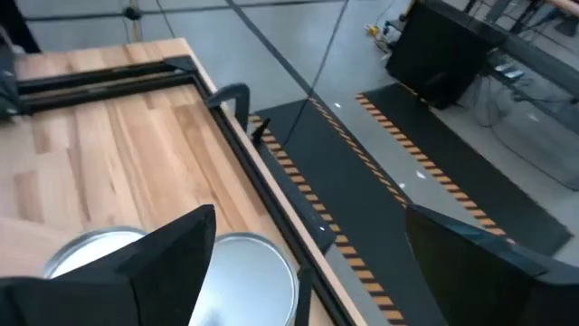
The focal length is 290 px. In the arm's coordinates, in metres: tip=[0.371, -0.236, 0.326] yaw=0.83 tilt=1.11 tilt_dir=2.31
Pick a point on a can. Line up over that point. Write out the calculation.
Can: pixel (248, 294)
Going straight down, the gripper lands at: (281, 293)
Offset right in the picture ≈ -0.019 m
Offset up in the picture ≈ -0.001 m
Picture right, in the arm's axes = (cos(yaw), sin(yaw)) = (cos(0.83), sin(0.83)) = (0.675, 0.738)
Picture up, in the arm's axes = (-sin(yaw), cos(yaw)) = (-0.738, 0.675)
Move = offset right · picture right + offset up · picture up = -0.019 · (0.675, 0.738) + (-0.001) · (-0.738, 0.675) = (-0.012, -0.015) m
New position = tip + move = (0.371, -0.236) + (-0.012, -0.015) = (0.359, -0.251) m
Length of the move = √((-0.012)² + (-0.015)²) = 0.019 m
Already lined up (within 0.02 m)? 0.019 < 0.02, so yes
